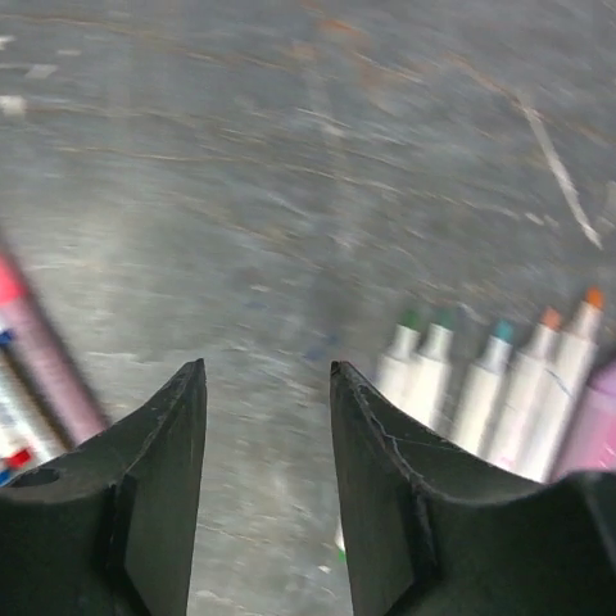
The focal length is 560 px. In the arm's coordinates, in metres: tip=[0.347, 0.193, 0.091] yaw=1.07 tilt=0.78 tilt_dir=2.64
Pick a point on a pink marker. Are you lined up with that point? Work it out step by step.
Pink marker: at (611, 416)
Spot straight below the gripper: (270, 328)
Error right in the image ≈ 0.138 m
Error up in the image ≈ -0.034 m
Image right, in the arm's axes = (cos(yaw), sin(yaw)) = (cos(1.07), sin(1.07)) = (0.480, 0.877)
Image up, in the arm's axes = (-sin(yaw), cos(yaw)) = (-0.877, 0.480)
Move = error right × image right + error up × image up = 0.138 × (0.480, 0.877) + (-0.034) × (-0.877, 0.480) = (0.096, 0.105) m
Target = tip + move = (0.347, 0.193) + (0.096, 0.105) = (0.443, 0.298) m
Distance to move = √(0.096² + 0.105²) = 0.142 m
Lined up (within 0.02 m)? 0.142 ≥ 0.02, so no
